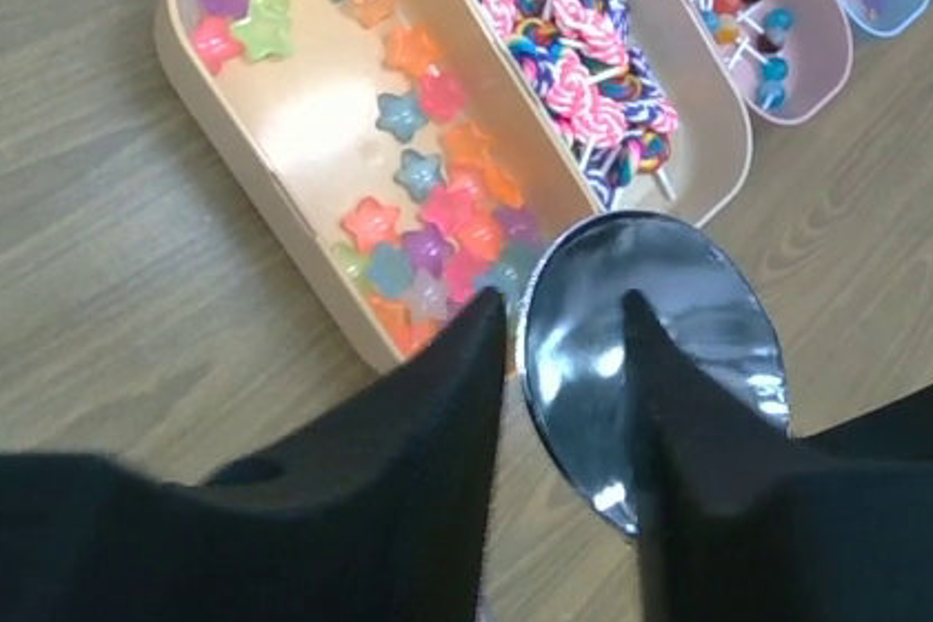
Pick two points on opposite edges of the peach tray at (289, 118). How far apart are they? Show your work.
Physical size ≈ 10.6 cm
Edges: (241, 181), (477, 18)
Size in pixels = √((477 - 241)² + (181 - 18)²) = 287 px
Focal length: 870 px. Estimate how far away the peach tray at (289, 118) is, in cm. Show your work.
Depth = focal length × physical size / size in pixels = 870 × 10.6 / 287 = 32.1 cm
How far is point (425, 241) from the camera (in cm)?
34.1
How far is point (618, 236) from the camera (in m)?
0.139
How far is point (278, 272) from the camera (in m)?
0.315
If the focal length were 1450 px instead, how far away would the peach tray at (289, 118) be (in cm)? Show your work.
Depth = focal length × physical size / size in pixels = 1450 × 10.6 / 287 = 53.6 cm
